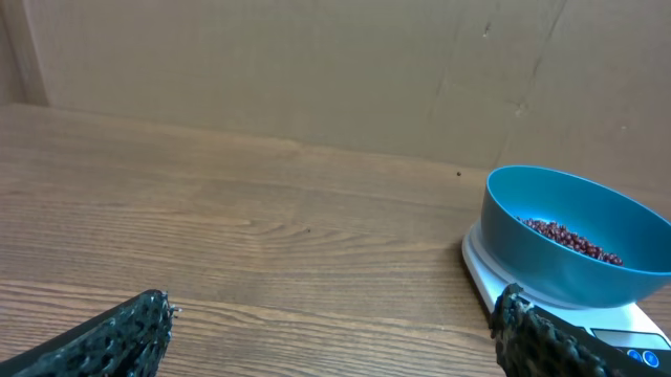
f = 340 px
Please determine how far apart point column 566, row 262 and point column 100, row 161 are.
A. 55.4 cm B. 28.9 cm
A
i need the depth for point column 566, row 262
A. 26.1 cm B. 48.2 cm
A
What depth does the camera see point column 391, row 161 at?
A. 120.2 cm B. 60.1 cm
B
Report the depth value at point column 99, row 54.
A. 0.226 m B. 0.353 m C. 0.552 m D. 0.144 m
C
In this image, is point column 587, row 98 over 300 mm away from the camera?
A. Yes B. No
A
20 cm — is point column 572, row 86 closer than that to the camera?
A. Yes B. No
B
